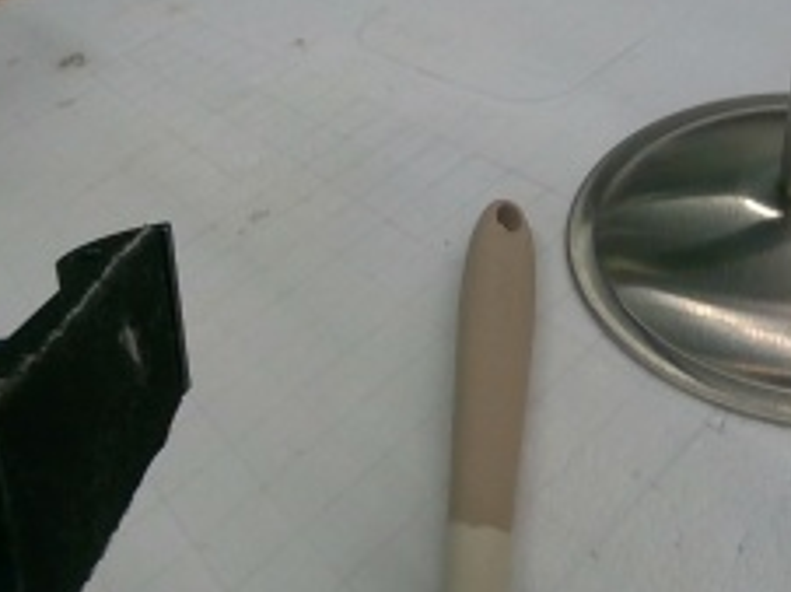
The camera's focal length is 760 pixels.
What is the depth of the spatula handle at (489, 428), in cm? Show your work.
True size ≈ 1.9 cm
Endpoints: (454, 426), (524, 430)
Size in the image = √((524 - 454)² + (430 - 426)²) = 70 px
Depth = focal length × true size / size in the image = 760 × 1.9 / 70 = 20.6 cm
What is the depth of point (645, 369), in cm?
21.5
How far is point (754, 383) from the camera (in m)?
0.200
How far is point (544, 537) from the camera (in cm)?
18.7
